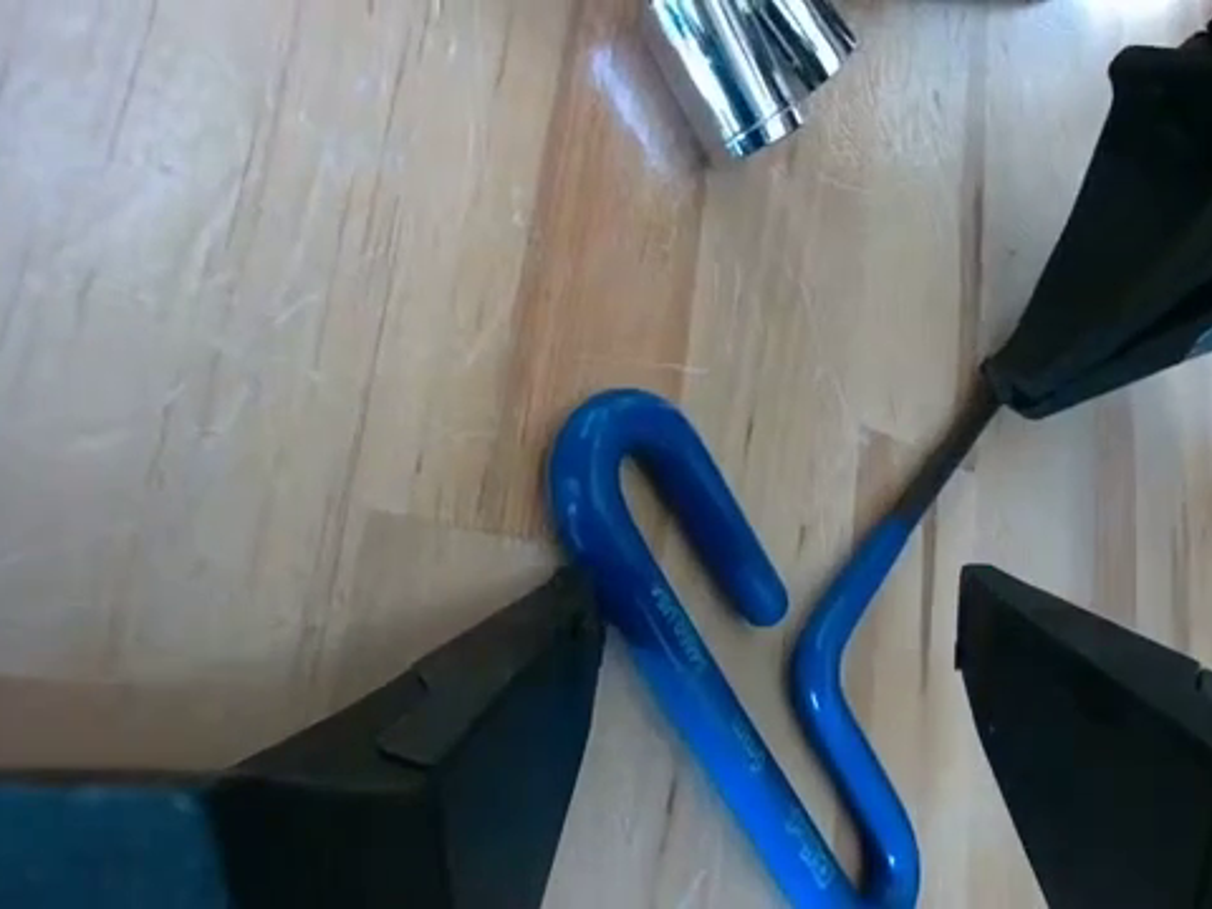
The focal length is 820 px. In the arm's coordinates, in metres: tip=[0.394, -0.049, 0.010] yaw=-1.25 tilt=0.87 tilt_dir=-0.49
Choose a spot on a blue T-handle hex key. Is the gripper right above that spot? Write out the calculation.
Blue T-handle hex key: pixel (662, 594)
Spot straight below the gripper: (696, 607)
Gap right in the image: about -0.011 m
Gap up in the image: about 0.002 m
Image right, in the arm's axes = (cos(yaw), sin(yaw)) = (cos(-1.25), sin(-1.25)) = (0.315, -0.949)
Image up, in the arm's axes = (-sin(yaw), cos(yaw)) = (0.949, 0.315)
Move = gap right * image right + gap up * image up = -0.011 * (0.315, -0.949) + 0.002 * (0.949, 0.315) = (-0.002, 0.011) m
New position = tip + move = (0.394, -0.049) + (-0.002, 0.011) = (0.392, -0.038) m
Distance to move = sqrt((-0.002)^2 + 0.011^2) = 0.011 m
Lined up (within 0.02 m)? 0.011 < 0.02, so yes
